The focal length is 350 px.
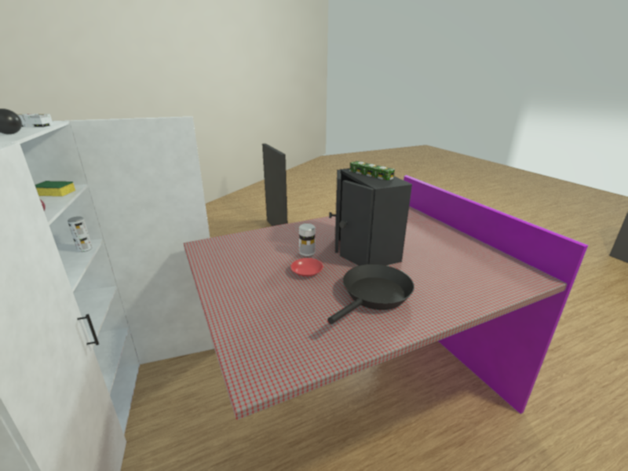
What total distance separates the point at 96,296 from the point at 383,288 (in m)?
1.224

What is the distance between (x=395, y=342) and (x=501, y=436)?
2.942 feet

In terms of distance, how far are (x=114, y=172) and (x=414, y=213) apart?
1.420 meters

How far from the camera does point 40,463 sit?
0.824 meters

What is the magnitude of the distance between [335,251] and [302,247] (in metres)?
0.142

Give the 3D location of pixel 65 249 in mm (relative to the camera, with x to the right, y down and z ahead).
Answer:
(-992, 55, 1384)

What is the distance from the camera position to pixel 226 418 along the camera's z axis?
1517 mm

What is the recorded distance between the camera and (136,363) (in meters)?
1.776

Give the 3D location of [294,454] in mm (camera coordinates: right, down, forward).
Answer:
(-76, 869, 1373)

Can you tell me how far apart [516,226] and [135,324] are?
5.806ft

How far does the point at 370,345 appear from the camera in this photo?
970 mm

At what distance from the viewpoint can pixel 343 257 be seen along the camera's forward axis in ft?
4.625

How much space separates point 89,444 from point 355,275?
1.011 metres

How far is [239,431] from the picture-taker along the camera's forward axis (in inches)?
57.54

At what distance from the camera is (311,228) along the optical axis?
4.535ft

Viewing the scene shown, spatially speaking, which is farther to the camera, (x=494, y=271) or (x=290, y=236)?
(x=290, y=236)

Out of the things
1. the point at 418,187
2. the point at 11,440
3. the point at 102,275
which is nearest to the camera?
the point at 11,440

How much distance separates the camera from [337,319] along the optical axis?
974 mm

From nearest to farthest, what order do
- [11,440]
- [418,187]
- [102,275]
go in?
1. [11,440]
2. [102,275]
3. [418,187]

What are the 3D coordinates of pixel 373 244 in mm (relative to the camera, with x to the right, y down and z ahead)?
(222, 34, 1296)

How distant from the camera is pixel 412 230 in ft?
5.459

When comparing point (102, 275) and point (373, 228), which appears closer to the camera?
point (373, 228)
